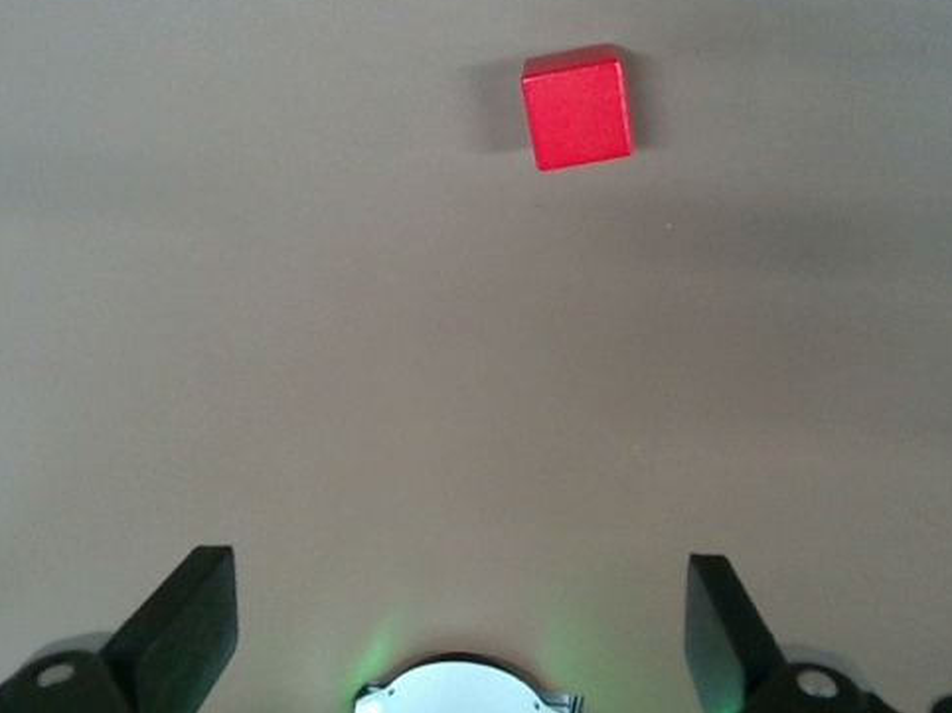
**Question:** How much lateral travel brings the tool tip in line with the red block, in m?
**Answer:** right by 0.040

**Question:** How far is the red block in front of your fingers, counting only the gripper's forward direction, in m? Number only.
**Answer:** 0.225

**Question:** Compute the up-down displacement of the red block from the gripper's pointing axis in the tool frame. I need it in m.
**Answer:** up by 0.151

